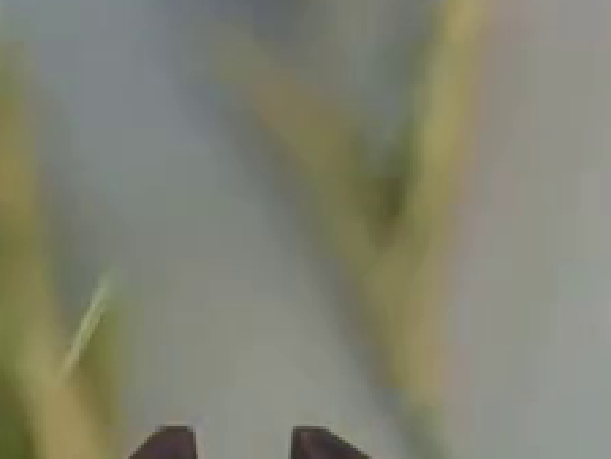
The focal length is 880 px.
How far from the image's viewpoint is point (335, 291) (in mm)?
207

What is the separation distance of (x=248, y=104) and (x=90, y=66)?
3.4 centimetres

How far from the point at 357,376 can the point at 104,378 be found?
0.06 metres

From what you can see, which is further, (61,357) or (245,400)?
(245,400)

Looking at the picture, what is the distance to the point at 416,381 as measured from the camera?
0.22 m

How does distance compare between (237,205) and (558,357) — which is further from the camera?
(558,357)

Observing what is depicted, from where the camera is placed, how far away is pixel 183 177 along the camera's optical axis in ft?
0.62

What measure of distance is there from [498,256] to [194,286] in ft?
0.24

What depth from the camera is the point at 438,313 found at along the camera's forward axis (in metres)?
0.22

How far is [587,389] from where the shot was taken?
236 mm

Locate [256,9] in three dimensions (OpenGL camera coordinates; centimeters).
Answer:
(-1.1, 4.5, -18.6)

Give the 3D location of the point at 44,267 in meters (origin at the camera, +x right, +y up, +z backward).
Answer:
(-0.055, -0.008, -0.180)

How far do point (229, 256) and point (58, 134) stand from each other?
46 millimetres

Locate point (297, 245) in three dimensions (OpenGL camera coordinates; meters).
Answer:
(-0.003, -0.004, -0.201)

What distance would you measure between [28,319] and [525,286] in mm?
119

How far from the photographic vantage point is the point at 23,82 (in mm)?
172

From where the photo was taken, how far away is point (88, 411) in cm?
18.4

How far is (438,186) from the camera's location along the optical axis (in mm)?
202

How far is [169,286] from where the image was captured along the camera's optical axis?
19.3cm

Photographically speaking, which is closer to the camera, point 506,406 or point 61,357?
point 61,357
